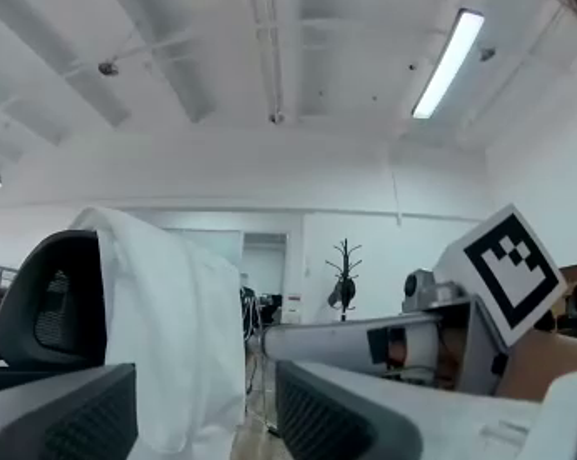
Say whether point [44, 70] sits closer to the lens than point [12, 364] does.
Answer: no
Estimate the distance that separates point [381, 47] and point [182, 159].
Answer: Point [381, 47] and point [182, 159] are 2.76 m apart.
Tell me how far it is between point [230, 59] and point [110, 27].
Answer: As the crow flies, point [230, 59] to point [110, 27] is 1.37 m.
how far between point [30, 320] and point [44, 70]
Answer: Between point [30, 320] and point [44, 70], the distance is 3.99 m.
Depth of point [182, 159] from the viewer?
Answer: The distance between the camera and point [182, 159] comes out to 3.27 m.
